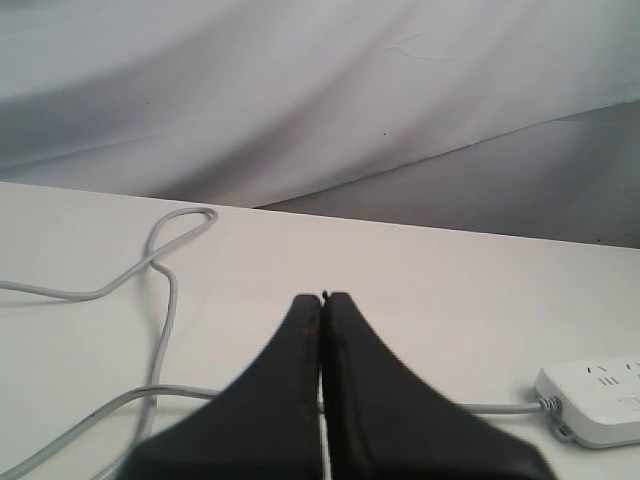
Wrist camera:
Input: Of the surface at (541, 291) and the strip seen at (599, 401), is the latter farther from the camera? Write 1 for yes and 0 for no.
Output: 0
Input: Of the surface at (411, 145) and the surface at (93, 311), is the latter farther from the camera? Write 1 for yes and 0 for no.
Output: 0
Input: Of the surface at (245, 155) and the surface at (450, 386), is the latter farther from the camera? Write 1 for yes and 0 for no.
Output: 0
